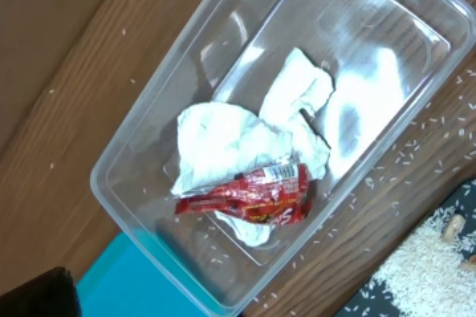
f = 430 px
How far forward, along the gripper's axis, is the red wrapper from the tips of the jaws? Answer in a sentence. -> The red wrapper lies ahead of the gripper tips, along the gripper axis, by 11.0 inches.
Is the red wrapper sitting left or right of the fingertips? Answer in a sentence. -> In this image, the red wrapper sits on the gripper's left.
